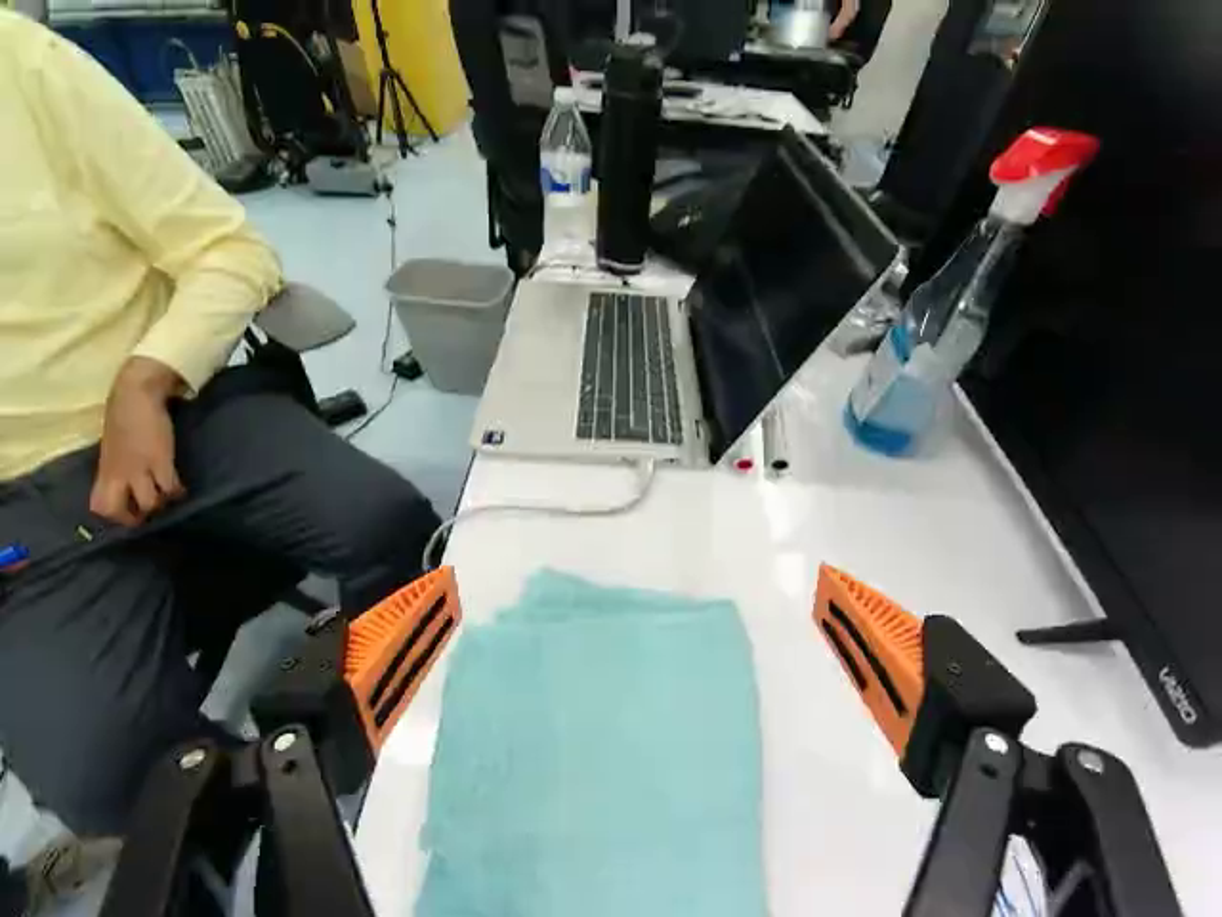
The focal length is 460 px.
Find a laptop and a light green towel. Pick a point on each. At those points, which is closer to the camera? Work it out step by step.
Laptop: at (608, 373), depth ≈ 50.2 cm
Light green towel: at (596, 782), depth ≈ 24.6 cm
Comparison: 24.6 < 50.2
Closer to the camera: light green towel
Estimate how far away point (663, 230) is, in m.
0.688
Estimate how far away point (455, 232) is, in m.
2.381
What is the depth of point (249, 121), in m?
2.488
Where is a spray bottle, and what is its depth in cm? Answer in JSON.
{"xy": [936, 335], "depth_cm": 38.9}
